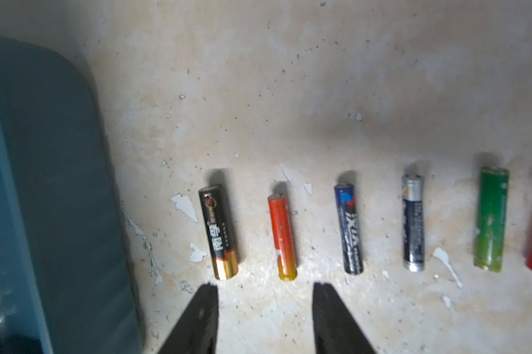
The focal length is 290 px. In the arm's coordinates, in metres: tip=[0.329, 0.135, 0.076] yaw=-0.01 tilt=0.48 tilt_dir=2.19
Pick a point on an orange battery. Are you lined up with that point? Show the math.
Orange battery: at (279, 211)
Going straight down, the gripper lands at: (297, 228)
Error right in the picture: about -0.008 m
Error up in the picture: about 0.010 m
Picture right, in the arm's axes = (cos(yaw), sin(yaw)) = (cos(-0.01), sin(-0.01)) = (1.000, -0.010)
Picture up, in the arm's axes = (-sin(yaw), cos(yaw)) = (0.010, 1.000)
Move = error right * picture right + error up * picture up = -0.008 * (1.000, -0.010) + 0.010 * (0.010, 1.000) = (-0.008, 0.010) m
New position = tip + move = (0.329, 0.135) + (-0.008, 0.010) = (0.321, 0.145) m
Distance to move = sqrt((-0.008)^2 + 0.010^2) = 0.013 m
Lined up (within 0.02 m)? 0.013 < 0.02, so yes
